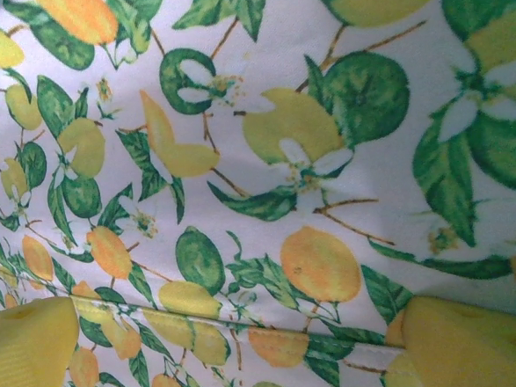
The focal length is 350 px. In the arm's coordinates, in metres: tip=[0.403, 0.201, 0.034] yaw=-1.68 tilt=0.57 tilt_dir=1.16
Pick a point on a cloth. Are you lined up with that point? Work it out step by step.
Cloth: at (243, 160)
Where the gripper would land: (272, 279)
Error right in the picture ≈ -0.009 m
Error up in the picture ≈ 0.038 m
Picture right, in the arm's axes = (cos(yaw), sin(yaw)) = (cos(-1.68), sin(-1.68)) = (-0.109, -0.994)
Picture up, in the arm's axes = (-sin(yaw), cos(yaw)) = (0.994, -0.109)
Move = error right · picture right + error up · picture up = -0.009 · (-0.109, -0.994) + 0.038 · (0.994, -0.109) = (0.039, 0.005) m
Goal = tip + move = (0.403, 0.201) + (0.039, 0.005) = (0.442, 0.206) m
Length of the move = √(0.039² + 0.005²) = 0.039 m
Lined up (within 0.02 m)? 0.039 ≥ 0.02, so no
